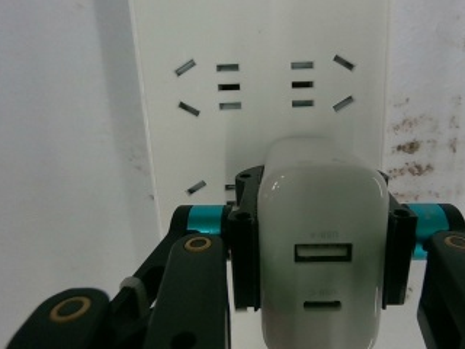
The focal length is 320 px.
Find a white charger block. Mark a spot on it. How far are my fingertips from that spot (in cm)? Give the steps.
Where the fingertips would meet: pixel (300, 192), depth ≈ 11.2 cm
White charger block: pixel (324, 197), depth ≈ 7.3 cm
Ahead = object depth - fingertip depth = 7.3 - 11.2 = -3.9 cm
Right of the fingertips ≈ 0.3 cm
Down from the fingertips ≈ -0.1 cm
Total distance = √(ahead² + right² + down²) = √((-3.9)² + 0.3² + (-0.1)²) = 3.9 cm
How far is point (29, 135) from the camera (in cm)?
13.6
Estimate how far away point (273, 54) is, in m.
0.10
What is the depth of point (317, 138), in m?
0.11
